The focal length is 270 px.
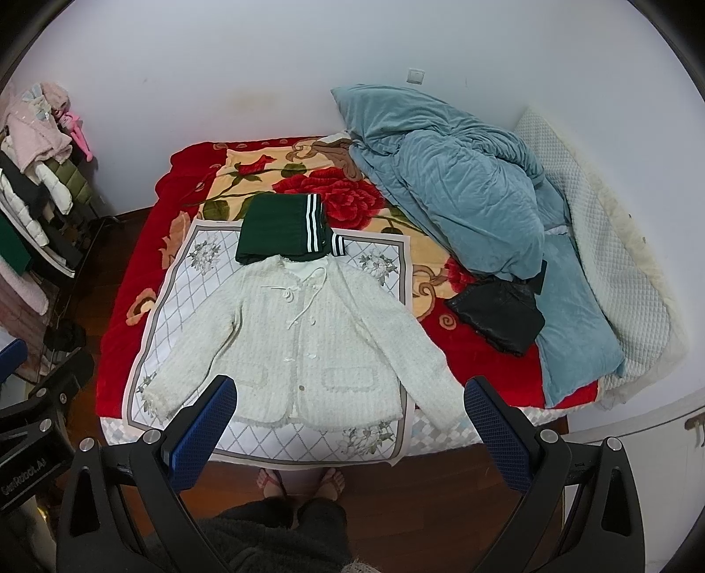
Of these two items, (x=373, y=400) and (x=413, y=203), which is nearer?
(x=373, y=400)

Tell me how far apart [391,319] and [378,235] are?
35.0 cm

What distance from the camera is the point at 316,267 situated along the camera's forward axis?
0.871 metres

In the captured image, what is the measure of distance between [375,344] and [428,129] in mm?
887

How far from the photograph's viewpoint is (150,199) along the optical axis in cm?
146.3

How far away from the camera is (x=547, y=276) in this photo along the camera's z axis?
902mm

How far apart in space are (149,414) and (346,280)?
0.755 m

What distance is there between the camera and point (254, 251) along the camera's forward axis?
810 millimetres

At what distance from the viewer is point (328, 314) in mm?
818

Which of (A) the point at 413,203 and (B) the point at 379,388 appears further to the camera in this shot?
(A) the point at 413,203

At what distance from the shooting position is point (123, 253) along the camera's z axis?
1390 mm

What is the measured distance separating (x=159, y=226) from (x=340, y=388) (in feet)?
3.224

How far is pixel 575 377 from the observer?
70.2cm

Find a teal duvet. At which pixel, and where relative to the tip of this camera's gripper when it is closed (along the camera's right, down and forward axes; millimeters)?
(458, 194), offset (367, -397, 701)

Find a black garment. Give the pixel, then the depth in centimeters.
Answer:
(502,313), 83.3 centimeters

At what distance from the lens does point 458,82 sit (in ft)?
3.366

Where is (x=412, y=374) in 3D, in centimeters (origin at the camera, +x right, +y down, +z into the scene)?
(16.9, 21.1, 72.6)

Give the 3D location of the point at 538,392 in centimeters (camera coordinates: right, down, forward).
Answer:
(63.1, 31.6, 71.6)
